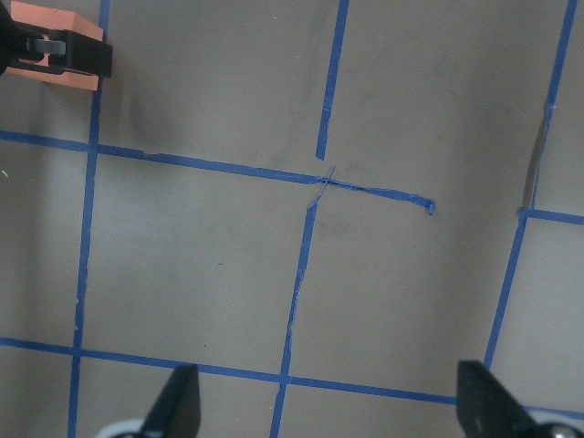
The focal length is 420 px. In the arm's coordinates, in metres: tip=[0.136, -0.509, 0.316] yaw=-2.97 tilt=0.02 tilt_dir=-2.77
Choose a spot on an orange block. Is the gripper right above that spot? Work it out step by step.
Orange block: pixel (37, 15)
Where the gripper would land: (300, 244)
Offset right in the image ≈ -0.231 m
Offset up in the image ≈ 0.223 m
Image right, in the arm's axes = (cos(yaw), sin(yaw)) = (cos(-2.97), sin(-2.97)) = (-0.985, -0.171)
Image up, in the arm's axes = (-sin(yaw), cos(yaw)) = (0.171, -0.985)
Move = offset right · image right + offset up · image up = -0.231 · (-0.985, -0.171) + 0.223 · (0.171, -0.985) = (0.266, -0.180) m
New position = tip + move = (0.136, -0.509) + (0.266, -0.180) = (0.402, -0.689) m
Distance to move = √(0.266² + (-0.180)²) = 0.321 m
Lined up (within 0.02 m)? 0.321 ≥ 0.02, so no
